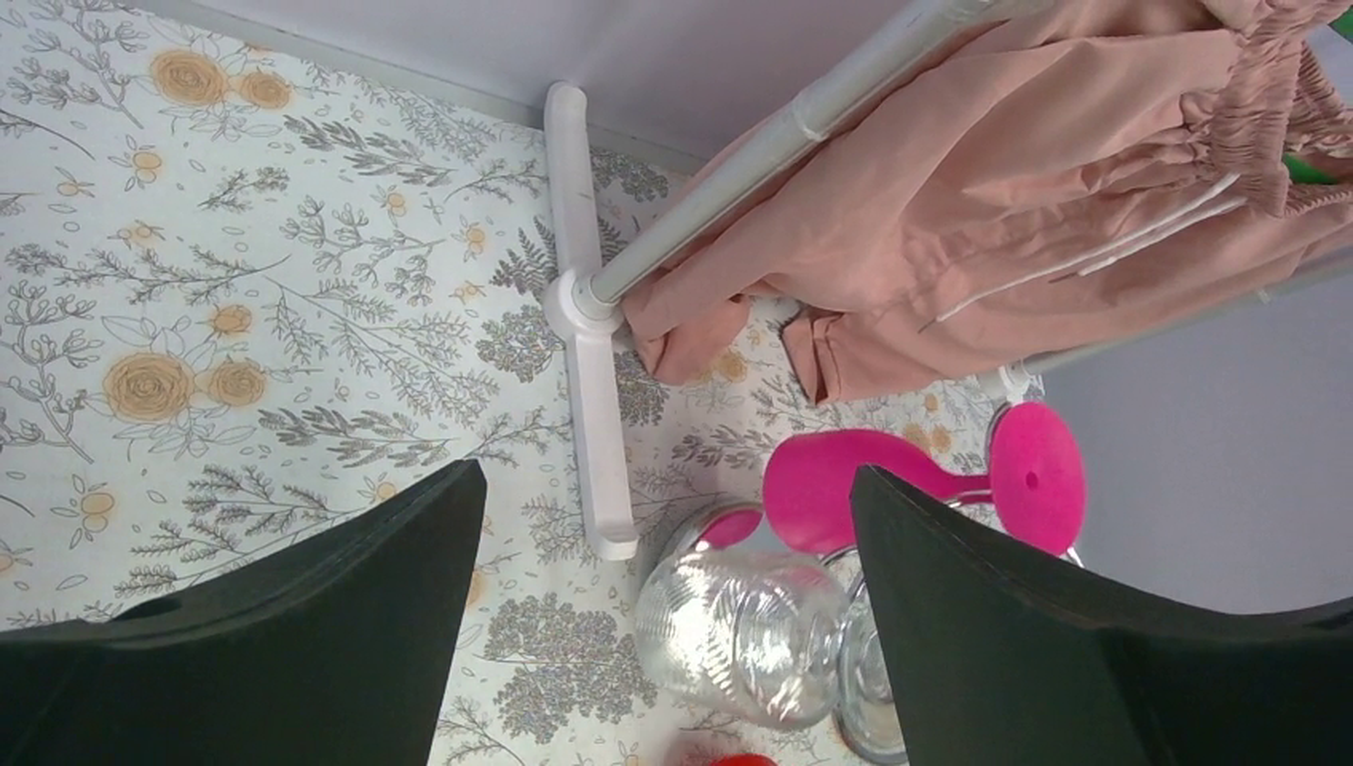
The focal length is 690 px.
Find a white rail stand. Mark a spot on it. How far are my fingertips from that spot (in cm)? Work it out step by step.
Where the fingertips would meet: pixel (669, 476), depth ≈ 14.9 cm
White rail stand: pixel (584, 319), depth ≈ 49.4 cm
Forward = object depth - fingertip depth = 49.4 - 14.9 = 34.5 cm
Right of the fingertips ≈ -6.6 cm
Down from the fingertips ≈ -6.9 cm
Straight-line distance = √(forward² + right² + down²) = √(34.5² + (-6.6)² + (-6.9)²) = 35.8 cm
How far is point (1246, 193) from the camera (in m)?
0.371
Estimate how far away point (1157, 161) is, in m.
0.346
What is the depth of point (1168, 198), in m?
0.383
